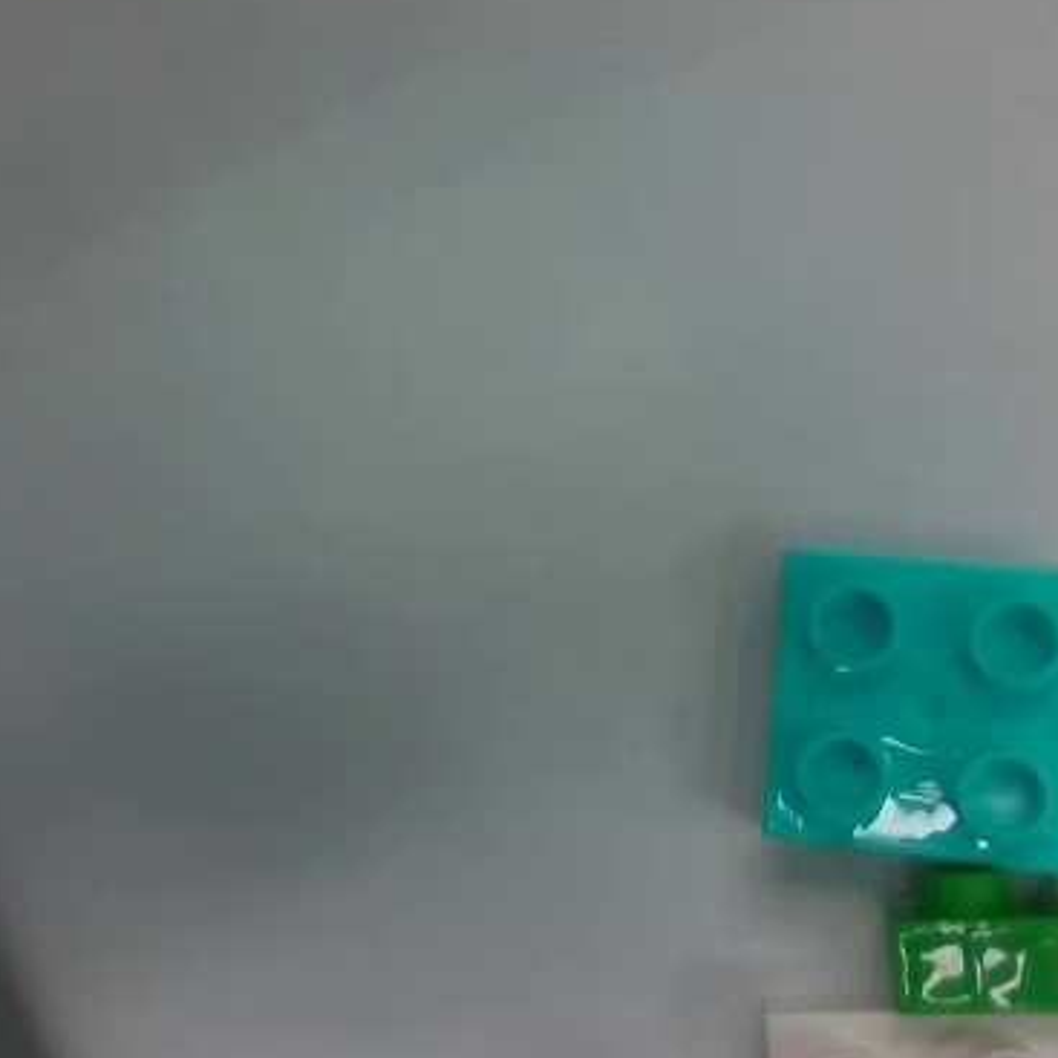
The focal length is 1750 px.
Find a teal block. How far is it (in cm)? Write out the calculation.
Location: (932, 681)
Edges: (918, 855), (943, 562)
Apparent span = √((943 - 918)² + (855 - 562)²) = 294 px
True span ≈ 3.0 cm
Depth = focal length · true span / apparent span = 1750 · 3.0 / 294 = 17.9 cm
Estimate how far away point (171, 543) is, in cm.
21.2
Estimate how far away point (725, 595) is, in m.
0.196
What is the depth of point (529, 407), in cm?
20.2
